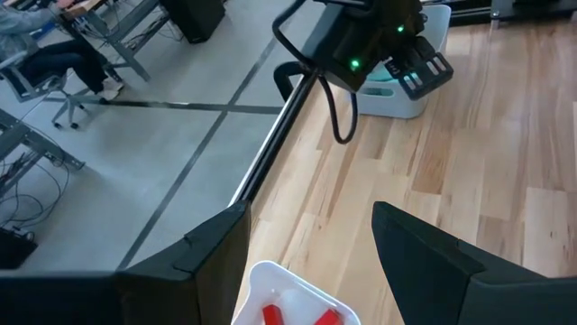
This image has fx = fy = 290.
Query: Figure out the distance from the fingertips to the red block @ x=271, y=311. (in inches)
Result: 11.2 in
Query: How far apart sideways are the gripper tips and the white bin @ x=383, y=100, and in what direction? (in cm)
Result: right 13.7 cm
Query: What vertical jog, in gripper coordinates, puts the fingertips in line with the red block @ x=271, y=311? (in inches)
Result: down 8.9 in
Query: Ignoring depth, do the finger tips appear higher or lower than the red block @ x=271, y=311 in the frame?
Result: higher
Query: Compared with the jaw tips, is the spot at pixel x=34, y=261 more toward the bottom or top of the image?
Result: bottom
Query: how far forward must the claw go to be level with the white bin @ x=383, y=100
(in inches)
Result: 14.8 in
